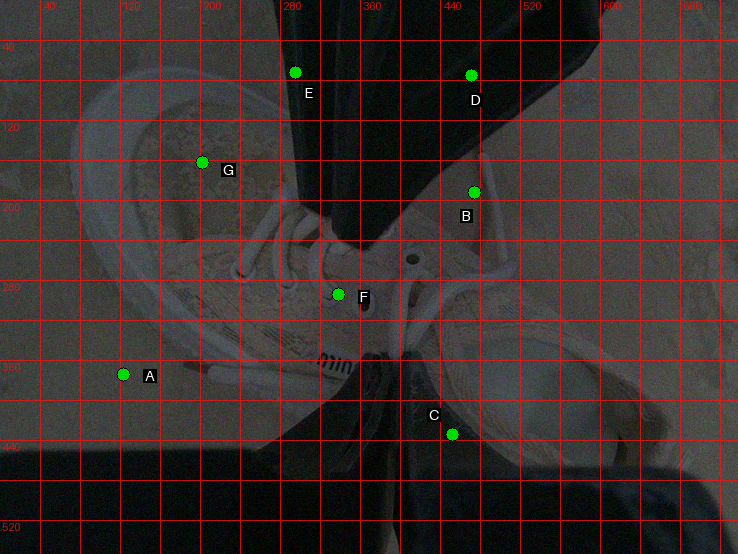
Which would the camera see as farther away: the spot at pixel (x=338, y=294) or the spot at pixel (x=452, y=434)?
The spot at pixel (x=338, y=294)
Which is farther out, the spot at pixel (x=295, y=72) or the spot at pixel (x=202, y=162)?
The spot at pixel (x=202, y=162)
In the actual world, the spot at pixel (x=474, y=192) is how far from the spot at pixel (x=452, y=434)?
~18.2 cm
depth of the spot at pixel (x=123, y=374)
~20.6 cm
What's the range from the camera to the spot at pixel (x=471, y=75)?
~11.7 cm
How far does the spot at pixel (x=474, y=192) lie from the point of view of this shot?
~24.7 cm
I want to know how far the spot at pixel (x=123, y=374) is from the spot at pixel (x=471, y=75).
~17.4 cm
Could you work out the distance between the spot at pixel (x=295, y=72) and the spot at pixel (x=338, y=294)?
~7.3 cm
